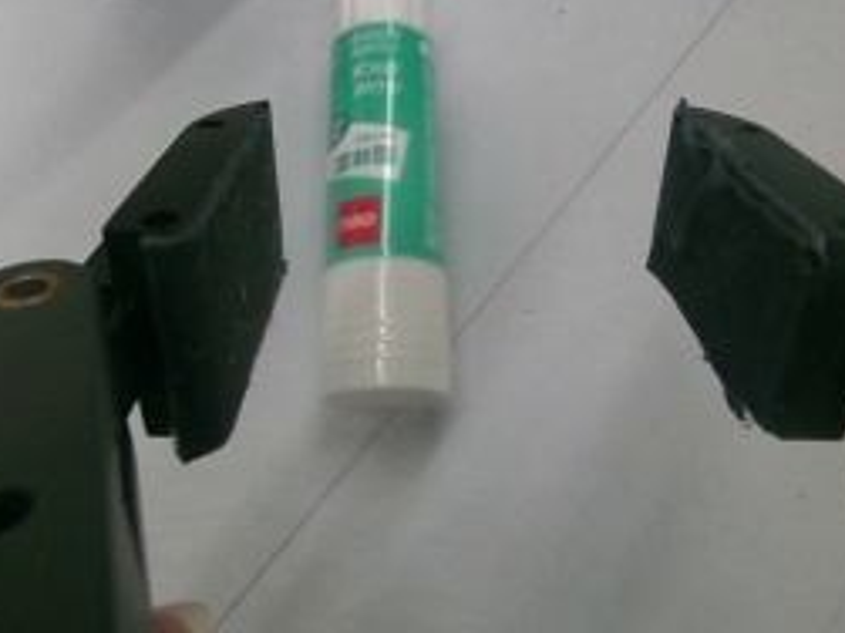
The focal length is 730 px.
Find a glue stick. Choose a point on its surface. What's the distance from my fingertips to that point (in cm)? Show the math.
Where the fingertips would meet: at (453, 197), depth ≈ 10.8 cm
Glue stick: at (382, 284), depth ≈ 13.9 cm
Forward = object depth - fingertip depth = 13.9 - 10.8 = 3.1 cm
Right of the fingertips ≈ -1.2 cm
Down from the fingertips ≈ 1.5 cm
Straight-line distance = sqrt(forward^2 + right^2 + down^2) = sqrt(3.1^2 + (-1.2)^2 + 1.5^2) = 3.6 cm
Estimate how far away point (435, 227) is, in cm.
15.0
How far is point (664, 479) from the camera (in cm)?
15.0
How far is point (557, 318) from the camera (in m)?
0.163
